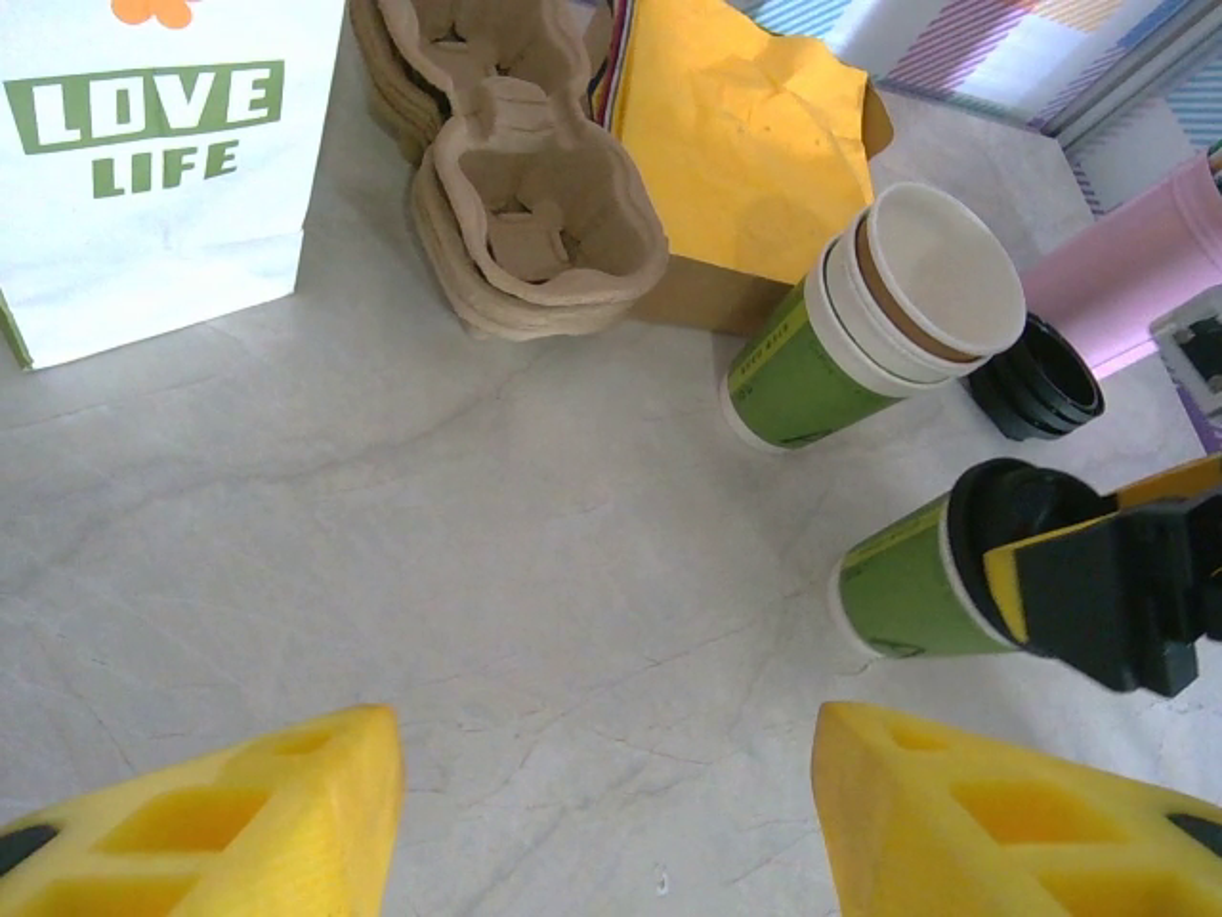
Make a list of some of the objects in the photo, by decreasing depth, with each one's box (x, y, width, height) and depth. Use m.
- pink cup: [1022, 157, 200, 221], 0.520 m
- yellow envelope: [615, 0, 258, 283], 0.470 m
- brown cardboard box: [630, 84, 264, 252], 0.411 m
- cardboard cup carrier: [380, 0, 288, 340], 0.384 m
- cardboard cup carrier: [722, 183, 303, 268], 0.321 m
- white paper bag: [0, 0, 344, 367], 0.235 m

